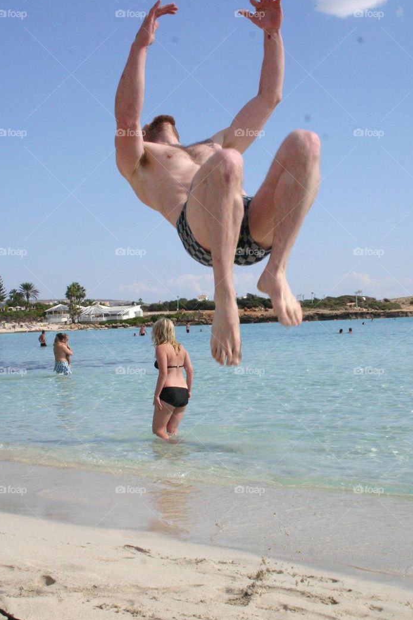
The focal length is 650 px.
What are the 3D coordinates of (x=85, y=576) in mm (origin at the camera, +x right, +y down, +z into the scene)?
(-842, 1864, 4491)

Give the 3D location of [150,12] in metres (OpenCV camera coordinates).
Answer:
(-0.26, -1.36, 3.05)

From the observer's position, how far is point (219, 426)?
41.3ft

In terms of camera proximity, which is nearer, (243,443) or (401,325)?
(243,443)

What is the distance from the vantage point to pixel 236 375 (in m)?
23.4

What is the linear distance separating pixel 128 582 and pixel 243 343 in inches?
1738

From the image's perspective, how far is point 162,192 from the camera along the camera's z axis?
335 centimetres

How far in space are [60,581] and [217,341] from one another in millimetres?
2480

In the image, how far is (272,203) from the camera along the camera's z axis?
293 cm

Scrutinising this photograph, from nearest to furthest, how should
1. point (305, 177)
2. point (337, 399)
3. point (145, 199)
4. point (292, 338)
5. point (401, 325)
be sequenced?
point (305, 177), point (145, 199), point (337, 399), point (292, 338), point (401, 325)

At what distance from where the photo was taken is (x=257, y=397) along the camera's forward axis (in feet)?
55.2

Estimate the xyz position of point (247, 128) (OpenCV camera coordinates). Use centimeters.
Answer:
(21, -95, 344)

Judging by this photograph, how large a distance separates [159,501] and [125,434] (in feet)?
15.8

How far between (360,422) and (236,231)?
1062 cm

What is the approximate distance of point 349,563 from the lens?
518 centimetres

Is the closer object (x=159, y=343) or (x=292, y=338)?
(x=159, y=343)

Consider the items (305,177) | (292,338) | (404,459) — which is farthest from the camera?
(292,338)

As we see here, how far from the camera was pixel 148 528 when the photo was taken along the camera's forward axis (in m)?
6.16

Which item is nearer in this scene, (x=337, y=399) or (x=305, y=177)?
(x=305, y=177)

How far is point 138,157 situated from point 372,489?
5787 mm

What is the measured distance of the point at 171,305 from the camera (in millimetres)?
5439

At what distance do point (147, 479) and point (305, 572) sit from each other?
3.79 m

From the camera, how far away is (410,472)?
8.52 meters
